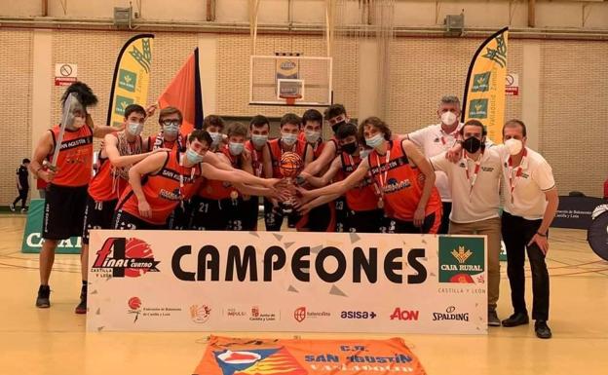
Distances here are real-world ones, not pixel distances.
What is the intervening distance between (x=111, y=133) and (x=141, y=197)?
110 cm

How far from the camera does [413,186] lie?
544 centimetres

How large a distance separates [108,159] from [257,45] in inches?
548

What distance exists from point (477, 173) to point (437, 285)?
3.79ft

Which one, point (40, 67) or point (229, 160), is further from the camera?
point (40, 67)

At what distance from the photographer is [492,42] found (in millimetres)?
11430

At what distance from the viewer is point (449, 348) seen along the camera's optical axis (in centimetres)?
482

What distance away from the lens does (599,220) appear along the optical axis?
942cm

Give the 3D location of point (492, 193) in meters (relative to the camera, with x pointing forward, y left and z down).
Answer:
(5.68, -1.79, 0.06)

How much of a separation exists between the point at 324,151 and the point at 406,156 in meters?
0.96

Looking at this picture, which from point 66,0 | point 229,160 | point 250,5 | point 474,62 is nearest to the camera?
point 229,160

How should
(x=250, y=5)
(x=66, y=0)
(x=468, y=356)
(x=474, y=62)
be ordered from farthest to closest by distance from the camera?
(x=66, y=0) > (x=250, y=5) > (x=474, y=62) > (x=468, y=356)

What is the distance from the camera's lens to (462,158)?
5.61 meters

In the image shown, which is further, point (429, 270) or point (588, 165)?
point (588, 165)

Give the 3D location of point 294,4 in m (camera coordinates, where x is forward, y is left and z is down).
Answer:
(19.19, 0.30, -5.88)

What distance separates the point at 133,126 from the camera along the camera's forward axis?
5836mm

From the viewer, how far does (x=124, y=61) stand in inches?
427

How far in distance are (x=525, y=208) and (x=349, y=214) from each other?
1.70m

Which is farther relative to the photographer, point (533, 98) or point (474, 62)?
point (533, 98)

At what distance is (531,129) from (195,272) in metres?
16.9

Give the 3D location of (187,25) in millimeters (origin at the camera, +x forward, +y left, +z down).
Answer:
(19031, 3709, -5152)

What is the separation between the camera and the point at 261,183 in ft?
18.2

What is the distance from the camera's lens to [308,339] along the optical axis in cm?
485
